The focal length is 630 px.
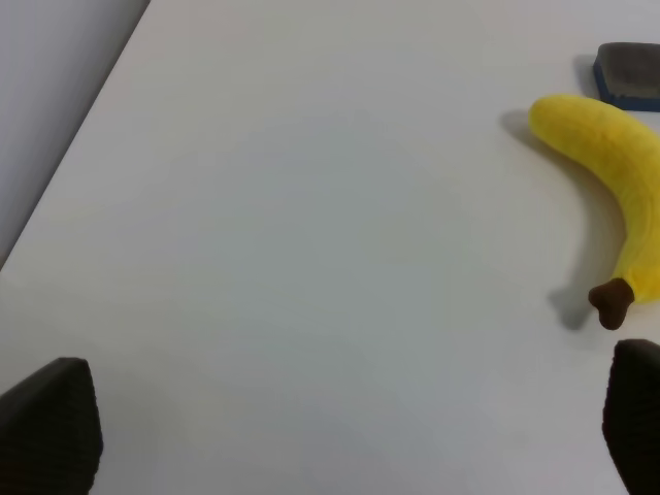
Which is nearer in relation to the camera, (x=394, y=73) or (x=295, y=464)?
(x=295, y=464)

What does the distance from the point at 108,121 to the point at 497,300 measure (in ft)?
1.024

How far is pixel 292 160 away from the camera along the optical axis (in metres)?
0.461

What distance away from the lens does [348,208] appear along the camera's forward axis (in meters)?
0.438

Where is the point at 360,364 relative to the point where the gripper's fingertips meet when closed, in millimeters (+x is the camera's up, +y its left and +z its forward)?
(-41, -13, 254)

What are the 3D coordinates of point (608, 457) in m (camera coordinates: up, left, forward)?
(-0.114, -0.151, 0.348)

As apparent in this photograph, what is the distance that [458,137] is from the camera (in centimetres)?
47.8

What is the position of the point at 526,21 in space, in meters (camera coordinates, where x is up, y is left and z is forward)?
(0.200, -0.169, 0.556)

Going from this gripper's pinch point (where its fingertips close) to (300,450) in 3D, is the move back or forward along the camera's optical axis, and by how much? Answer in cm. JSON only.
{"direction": "forward", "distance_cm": 22.6}

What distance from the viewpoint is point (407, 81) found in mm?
510

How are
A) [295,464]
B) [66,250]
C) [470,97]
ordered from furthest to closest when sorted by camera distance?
[470,97] → [66,250] → [295,464]

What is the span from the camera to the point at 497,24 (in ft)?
1.812

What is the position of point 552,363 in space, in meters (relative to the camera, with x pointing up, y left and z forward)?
(-0.068, -0.131, 0.378)

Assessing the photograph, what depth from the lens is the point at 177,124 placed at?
478mm

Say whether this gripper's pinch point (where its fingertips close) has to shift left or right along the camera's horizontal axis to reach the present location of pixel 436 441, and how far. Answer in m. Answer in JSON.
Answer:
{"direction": "right", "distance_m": 0.054}

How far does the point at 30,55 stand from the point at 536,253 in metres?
0.386

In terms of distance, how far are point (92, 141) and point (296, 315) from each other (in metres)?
0.210

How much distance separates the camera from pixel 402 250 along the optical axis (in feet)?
1.376

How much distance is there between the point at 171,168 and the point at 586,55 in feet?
1.162

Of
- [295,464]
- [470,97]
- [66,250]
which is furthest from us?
[470,97]

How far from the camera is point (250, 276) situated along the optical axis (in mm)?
405

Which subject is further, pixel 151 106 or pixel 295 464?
pixel 151 106

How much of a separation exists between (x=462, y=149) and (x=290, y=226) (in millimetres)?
146

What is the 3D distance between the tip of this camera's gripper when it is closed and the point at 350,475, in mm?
238

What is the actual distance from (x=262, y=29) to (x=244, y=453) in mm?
358

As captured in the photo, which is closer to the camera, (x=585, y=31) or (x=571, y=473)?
(x=571, y=473)

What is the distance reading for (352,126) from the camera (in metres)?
0.481
